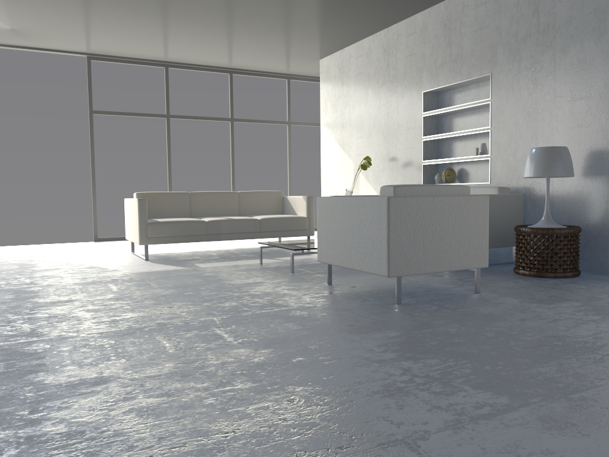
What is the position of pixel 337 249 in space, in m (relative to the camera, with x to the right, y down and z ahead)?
(0.21, 0.13, 3.30)

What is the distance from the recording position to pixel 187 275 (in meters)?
4.07

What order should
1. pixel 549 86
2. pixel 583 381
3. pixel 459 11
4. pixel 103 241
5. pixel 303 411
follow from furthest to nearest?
pixel 103 241 → pixel 459 11 → pixel 549 86 → pixel 583 381 → pixel 303 411

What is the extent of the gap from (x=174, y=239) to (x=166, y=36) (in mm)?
2665

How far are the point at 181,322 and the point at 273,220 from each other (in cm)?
307

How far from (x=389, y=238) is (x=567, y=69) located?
7.76ft

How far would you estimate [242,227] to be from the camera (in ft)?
17.7

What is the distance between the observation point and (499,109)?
15.3 feet

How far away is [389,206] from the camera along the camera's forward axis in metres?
2.82

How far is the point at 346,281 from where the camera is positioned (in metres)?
3.70

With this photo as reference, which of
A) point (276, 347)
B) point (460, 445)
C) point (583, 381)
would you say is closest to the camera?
point (460, 445)

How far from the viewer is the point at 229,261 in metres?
4.88

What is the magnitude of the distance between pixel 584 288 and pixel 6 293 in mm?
3681

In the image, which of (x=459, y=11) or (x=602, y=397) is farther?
(x=459, y=11)

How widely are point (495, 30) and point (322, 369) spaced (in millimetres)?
3959

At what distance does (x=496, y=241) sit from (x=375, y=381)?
9.65 ft

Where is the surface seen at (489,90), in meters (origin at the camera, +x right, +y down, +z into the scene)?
(1.76, -1.31, 5.03)

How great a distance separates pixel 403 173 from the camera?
5.89 m

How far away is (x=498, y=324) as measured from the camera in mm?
2436

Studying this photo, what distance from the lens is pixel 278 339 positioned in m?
2.23

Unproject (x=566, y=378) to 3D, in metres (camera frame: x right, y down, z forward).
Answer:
(0.86, 0.49, 1.72)

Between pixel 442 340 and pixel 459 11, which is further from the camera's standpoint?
pixel 459 11

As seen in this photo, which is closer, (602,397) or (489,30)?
(602,397)
